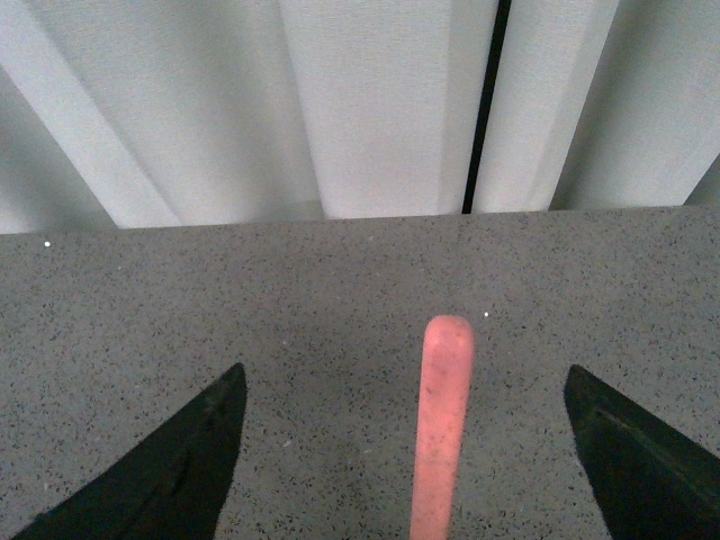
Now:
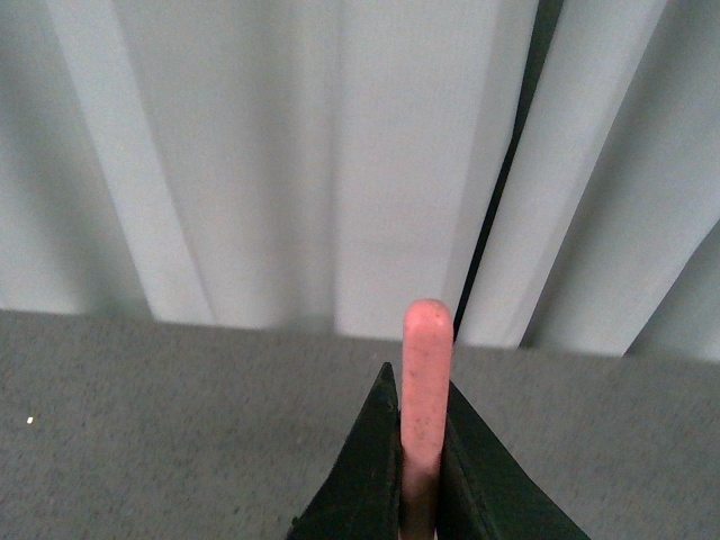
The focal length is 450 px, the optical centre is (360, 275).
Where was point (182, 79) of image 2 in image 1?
out of view
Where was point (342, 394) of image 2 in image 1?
[333, 285]
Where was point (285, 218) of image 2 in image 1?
[231, 73]
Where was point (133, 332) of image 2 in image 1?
[91, 244]
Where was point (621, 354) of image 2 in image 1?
[680, 204]
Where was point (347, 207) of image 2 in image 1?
[299, 37]
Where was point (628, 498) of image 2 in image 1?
[693, 371]
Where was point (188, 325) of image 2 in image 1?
[152, 229]
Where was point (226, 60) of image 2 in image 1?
out of view
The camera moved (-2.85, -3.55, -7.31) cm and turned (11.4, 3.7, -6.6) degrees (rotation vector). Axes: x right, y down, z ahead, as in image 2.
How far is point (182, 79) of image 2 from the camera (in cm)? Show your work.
Match in image 1: out of view, so can't triangulate
Depth by eye ≈ 28.1 cm
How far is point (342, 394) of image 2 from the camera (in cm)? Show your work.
Match in image 1: (333, 285)
Lens distortion: small
Without the rotation = (333, 285) rotated by (-11.4, -3.7, 6.6) degrees = (296, 371)
Disparity in x = 296 - 342 = -46 px
Pixels from centre = 296 - 360 = -64 px
Depth = (focal length · move right - pixels from centre · move ahead) / disparity = (450 · (-2.85) - (-64) · (-7.31)) / (-46) = (-1282.5 - 467.84) / (-46) = -1750.34 / (-46) = 38.1 cm
